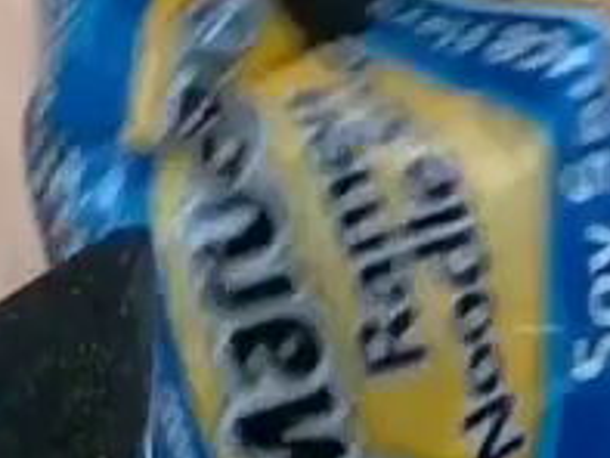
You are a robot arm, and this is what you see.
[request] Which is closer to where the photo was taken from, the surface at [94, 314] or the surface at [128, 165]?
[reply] The surface at [94, 314].
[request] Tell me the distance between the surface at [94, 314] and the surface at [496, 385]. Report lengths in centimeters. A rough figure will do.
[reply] Around 7 cm.
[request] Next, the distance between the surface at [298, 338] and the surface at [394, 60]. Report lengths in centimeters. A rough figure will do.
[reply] Around 4 cm.
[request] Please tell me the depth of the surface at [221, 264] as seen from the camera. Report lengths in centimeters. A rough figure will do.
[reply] Around 14 cm.
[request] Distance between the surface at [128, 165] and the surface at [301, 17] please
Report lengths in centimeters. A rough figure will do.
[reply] Around 3 cm.
